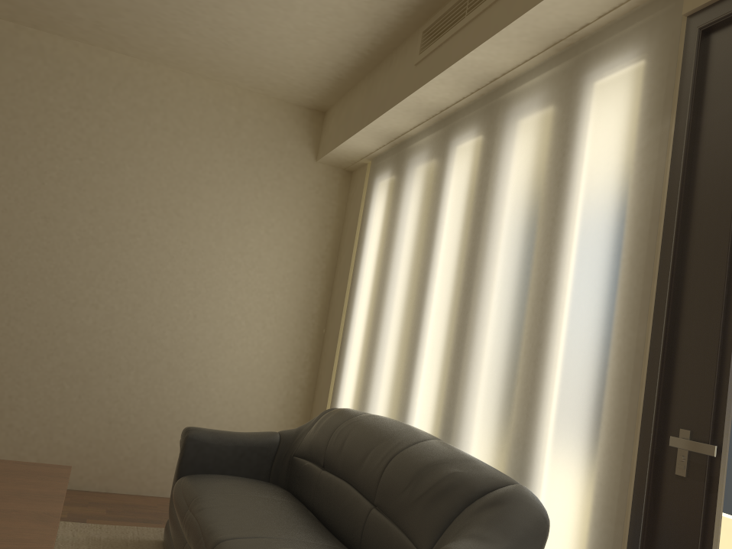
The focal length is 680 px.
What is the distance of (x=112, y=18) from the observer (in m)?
4.21

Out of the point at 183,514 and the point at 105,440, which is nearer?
the point at 183,514

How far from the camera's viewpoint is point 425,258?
371cm

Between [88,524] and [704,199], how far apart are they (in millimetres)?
3544

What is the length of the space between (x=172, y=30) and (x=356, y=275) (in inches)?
78.0

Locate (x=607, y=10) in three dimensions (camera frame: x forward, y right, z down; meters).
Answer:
(2.52, 0.90, -0.98)

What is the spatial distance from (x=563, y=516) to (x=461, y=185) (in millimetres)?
1749

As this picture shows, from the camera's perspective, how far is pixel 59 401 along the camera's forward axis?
14.8 feet

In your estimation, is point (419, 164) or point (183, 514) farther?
point (419, 164)

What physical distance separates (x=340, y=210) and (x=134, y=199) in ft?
5.01

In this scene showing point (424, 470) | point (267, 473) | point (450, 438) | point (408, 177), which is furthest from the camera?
point (408, 177)

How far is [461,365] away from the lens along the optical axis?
10.3 ft

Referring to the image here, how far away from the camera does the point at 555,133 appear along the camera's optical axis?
9.13 feet

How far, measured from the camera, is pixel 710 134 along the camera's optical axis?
2.08 m

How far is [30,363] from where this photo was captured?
14.6 feet

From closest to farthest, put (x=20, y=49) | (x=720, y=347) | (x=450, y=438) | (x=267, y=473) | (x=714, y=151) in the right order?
(x=720, y=347)
(x=714, y=151)
(x=450, y=438)
(x=267, y=473)
(x=20, y=49)

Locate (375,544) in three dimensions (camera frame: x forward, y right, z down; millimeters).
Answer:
(2547, 36, 1010)

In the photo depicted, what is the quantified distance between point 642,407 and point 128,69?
4129 millimetres

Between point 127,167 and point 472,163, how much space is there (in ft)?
8.48

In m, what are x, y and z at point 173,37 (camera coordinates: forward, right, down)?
(4.35, -1.24, -1.53)

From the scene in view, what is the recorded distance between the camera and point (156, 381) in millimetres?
4736

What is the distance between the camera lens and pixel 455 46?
3.19 meters

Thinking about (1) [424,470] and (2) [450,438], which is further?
(2) [450,438]
